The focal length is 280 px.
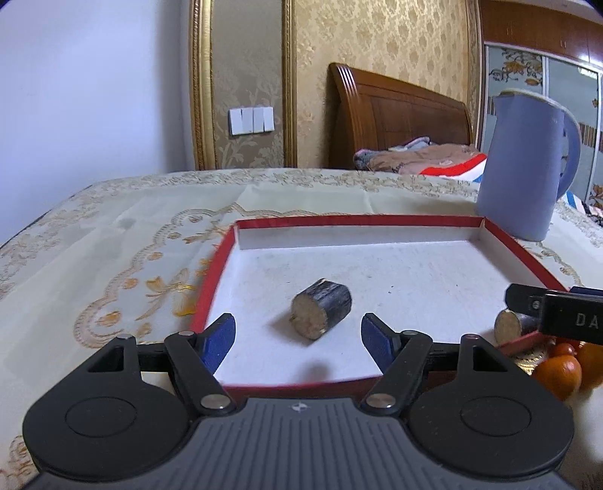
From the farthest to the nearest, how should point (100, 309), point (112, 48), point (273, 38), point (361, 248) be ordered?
point (273, 38) > point (112, 48) > point (361, 248) > point (100, 309)

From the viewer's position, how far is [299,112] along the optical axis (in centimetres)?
107.2

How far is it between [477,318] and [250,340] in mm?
194

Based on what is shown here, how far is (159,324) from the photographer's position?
0.661 feet

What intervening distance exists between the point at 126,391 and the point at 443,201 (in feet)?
1.731

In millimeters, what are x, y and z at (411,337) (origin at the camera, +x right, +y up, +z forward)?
(42, -32, 96)

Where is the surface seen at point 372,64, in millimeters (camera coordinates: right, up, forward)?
(394, 990, 1227)

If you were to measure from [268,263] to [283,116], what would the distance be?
87.1 centimetres

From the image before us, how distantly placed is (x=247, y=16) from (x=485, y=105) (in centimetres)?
337.3

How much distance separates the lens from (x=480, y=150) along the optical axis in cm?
297.6

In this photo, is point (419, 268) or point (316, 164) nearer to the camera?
point (419, 268)

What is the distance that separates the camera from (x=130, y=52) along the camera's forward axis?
1.979 feet

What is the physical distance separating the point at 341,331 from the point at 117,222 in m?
0.383

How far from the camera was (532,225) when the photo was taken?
33.3 centimetres

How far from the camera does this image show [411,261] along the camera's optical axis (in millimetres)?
287

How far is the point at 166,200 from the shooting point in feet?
1.498

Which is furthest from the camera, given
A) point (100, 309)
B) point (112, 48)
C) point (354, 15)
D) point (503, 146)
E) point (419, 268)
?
point (354, 15)

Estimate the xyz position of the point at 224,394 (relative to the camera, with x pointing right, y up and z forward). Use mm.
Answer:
(-19, -36, 63)

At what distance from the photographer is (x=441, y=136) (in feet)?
5.657

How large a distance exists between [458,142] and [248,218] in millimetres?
2268

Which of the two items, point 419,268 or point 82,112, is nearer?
point 419,268

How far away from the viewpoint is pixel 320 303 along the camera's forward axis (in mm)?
186

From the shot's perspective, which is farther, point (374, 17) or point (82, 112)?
point (374, 17)
